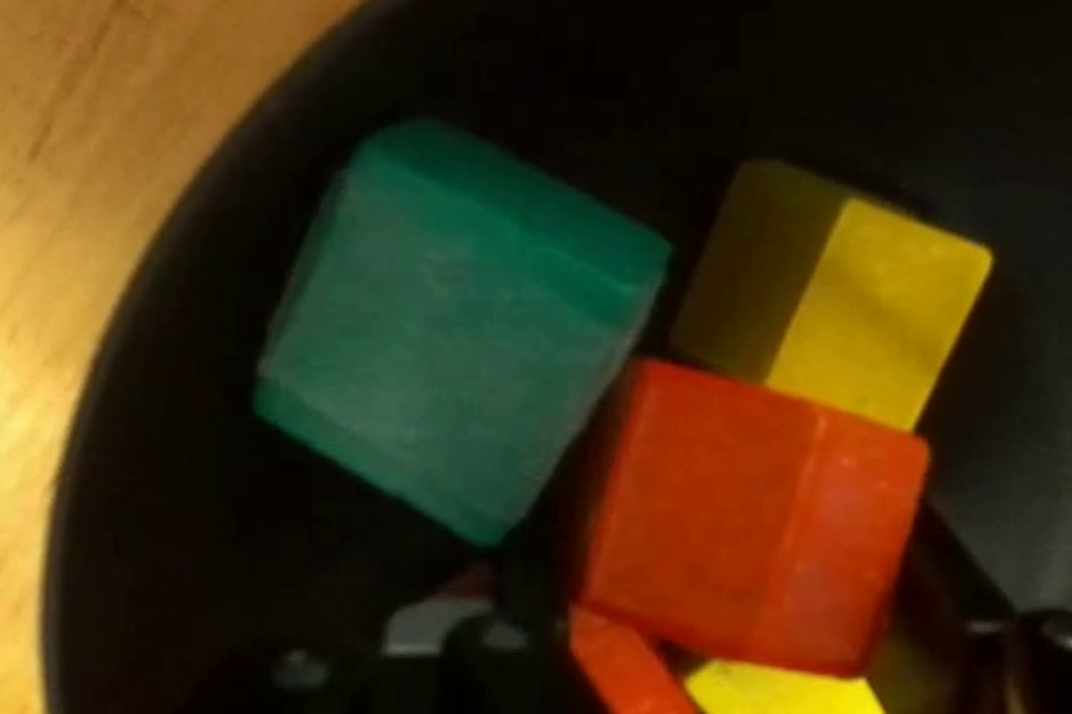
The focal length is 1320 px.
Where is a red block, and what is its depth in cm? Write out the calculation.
Pixel: (758, 506)
Opposite edges: (601, 487), (897, 562)
Apparent size = √((897 - 601)² + (562 - 487)²) = 305 px
Real size ≈ 3.4 cm
Distance from the camera = focal length × real size / apparent size = 1320 × 3.4 / 305 = 14.7 cm
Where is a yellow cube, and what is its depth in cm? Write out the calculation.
Pixel: (830, 299)
Opposite edges: (706, 248), (950, 351)
Apparent size = √((950 - 706)² + (351 - 248)²) = 265 px
Real size ≈ 3.5 cm
Distance from the camera = focal length × real size / apparent size = 1320 × 3.5 / 265 = 17.4 cm
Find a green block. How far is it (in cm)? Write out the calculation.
Pixel: (477, 281)
Opposite edges: (365, 477), (535, 170)
Apparent size = √((535 - 365)² + (477 - 170)²) = 351 px
Real size ≈ 4.0 cm
Distance from the camera = focal length × real size / apparent size = 1320 × 4.0 / 351 = 15.0 cm
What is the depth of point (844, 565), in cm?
14.8
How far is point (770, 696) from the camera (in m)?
0.181
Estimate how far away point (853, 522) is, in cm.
14.8
